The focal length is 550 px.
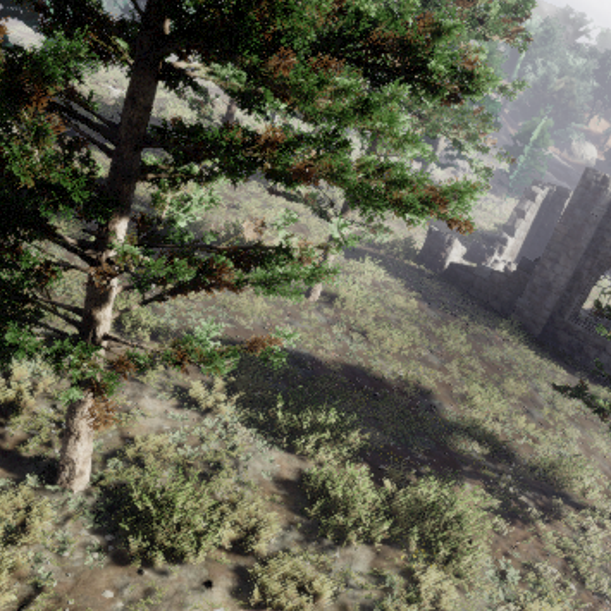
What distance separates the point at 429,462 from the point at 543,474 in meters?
2.99

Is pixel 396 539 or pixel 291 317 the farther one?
pixel 291 317

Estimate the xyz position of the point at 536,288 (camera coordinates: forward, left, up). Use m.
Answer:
(20.54, -8.83, 0.62)

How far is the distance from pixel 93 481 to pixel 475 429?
869cm

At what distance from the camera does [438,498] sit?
8574mm

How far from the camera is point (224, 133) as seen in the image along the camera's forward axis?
611 cm

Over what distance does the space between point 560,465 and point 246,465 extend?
7618 mm

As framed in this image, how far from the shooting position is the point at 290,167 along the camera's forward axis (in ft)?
18.5

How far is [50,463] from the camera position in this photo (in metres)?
7.77

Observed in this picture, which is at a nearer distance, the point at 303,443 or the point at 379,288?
the point at 303,443

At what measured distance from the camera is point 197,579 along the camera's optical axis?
6.64 meters

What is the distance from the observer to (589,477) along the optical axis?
37.6 feet

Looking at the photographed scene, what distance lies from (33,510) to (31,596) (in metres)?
1.19

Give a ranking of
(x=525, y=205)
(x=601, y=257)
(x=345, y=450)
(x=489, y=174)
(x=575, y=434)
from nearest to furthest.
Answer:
1. (x=345, y=450)
2. (x=575, y=434)
3. (x=489, y=174)
4. (x=601, y=257)
5. (x=525, y=205)

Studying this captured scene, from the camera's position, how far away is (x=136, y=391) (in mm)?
10083

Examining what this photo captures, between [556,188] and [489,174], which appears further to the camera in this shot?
[556,188]

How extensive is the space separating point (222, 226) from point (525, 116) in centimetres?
5884

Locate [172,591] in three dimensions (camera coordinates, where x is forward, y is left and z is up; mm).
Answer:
(6367, 1594, -3448)

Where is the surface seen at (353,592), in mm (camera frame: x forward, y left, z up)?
(7147, -668, -4023)

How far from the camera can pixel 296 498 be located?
28.3 ft

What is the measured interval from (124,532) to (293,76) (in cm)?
566

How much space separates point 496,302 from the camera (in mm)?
21770

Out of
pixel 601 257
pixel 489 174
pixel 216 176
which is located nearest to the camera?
pixel 216 176
